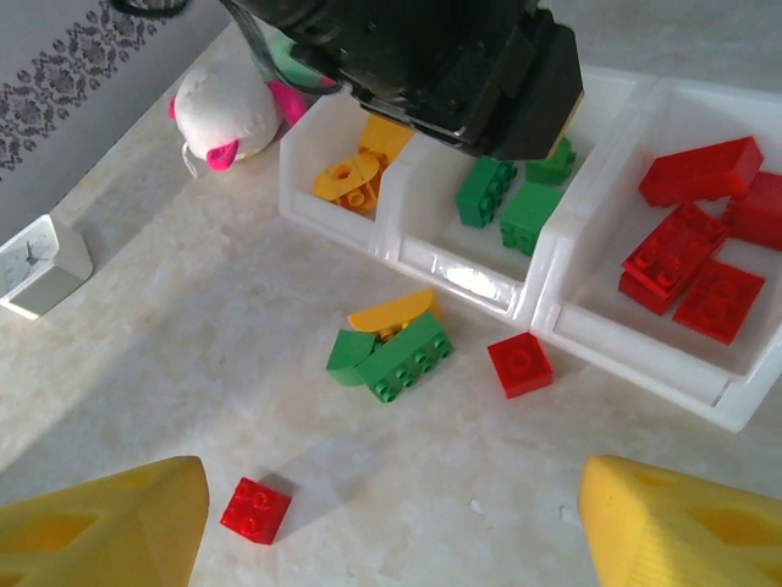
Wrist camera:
Operator: Which direction, as seen by the camera, would carry the green brick at (417,349) away from the red lego at (253,514) rather than toward it: right or left?
Robot: Right
Operator: Do you disagree or agree: the gripper isn't to the left of the red lego at (253,514) in the wrist camera image.
Robot: Agree
Operator: If you rotated this photo by 180 degrees, would the green brick at (417,349) be the lower of the two, compared with the red lego at (253,514)?
Robot: Yes
